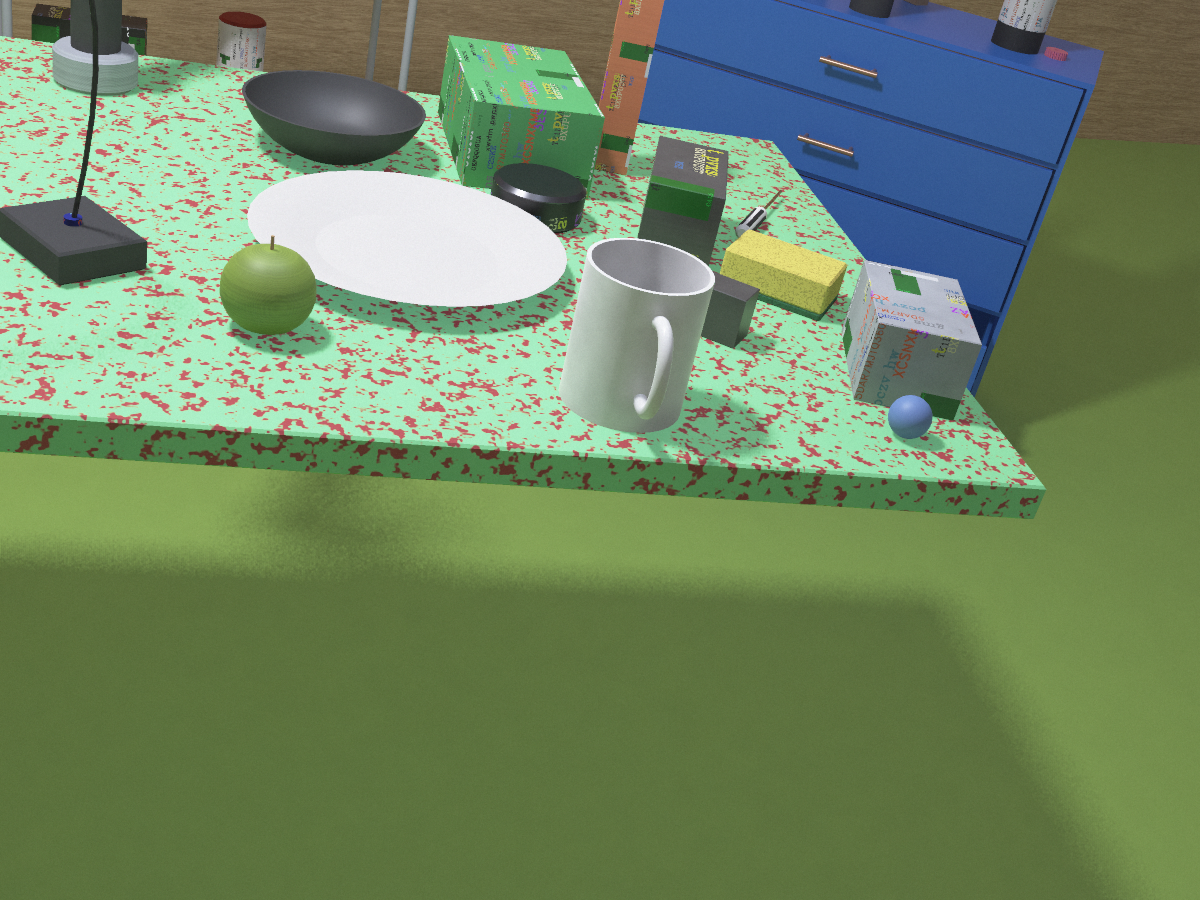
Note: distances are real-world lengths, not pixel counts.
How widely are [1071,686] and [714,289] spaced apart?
135.0 cm

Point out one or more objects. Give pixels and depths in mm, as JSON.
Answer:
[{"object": "plate", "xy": [409, 238], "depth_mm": 1159}, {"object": "bowl", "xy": [332, 112], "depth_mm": 1346}]

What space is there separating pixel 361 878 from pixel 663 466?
0.860 metres

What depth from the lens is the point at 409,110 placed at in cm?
132.8

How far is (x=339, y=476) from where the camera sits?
2.266m

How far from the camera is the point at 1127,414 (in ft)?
10.109

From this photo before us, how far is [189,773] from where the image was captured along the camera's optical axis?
1.668 m

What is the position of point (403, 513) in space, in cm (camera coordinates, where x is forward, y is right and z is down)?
(221.3, -31.3, 10.1)

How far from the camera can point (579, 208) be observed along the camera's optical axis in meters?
1.241

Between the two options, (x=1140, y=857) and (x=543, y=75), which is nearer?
(x=543, y=75)

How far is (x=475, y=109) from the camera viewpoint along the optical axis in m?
1.255

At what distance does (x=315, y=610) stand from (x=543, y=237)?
37.72 inches

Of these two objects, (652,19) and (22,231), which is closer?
(22,231)

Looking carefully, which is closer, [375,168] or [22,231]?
[22,231]

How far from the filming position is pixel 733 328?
1.102 metres

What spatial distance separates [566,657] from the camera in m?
1.990

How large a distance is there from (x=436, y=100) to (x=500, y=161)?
242mm

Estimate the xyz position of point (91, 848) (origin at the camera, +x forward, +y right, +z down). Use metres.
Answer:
(1.548, -0.566, 0.444)
